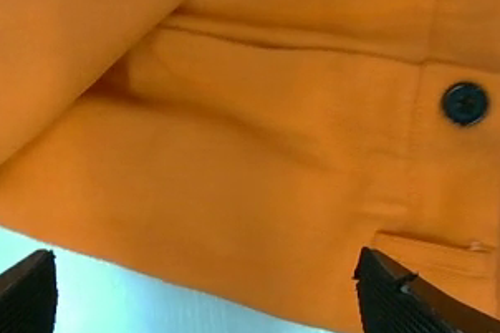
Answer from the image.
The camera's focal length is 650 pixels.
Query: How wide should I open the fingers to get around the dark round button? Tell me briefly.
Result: A gripper closing on the dark round button needs an opening of about 2.2 centimetres.
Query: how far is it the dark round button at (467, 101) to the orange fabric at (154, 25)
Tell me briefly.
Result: From the dark round button at (467, 101) to the orange fabric at (154, 25) it is 15.6 centimetres.
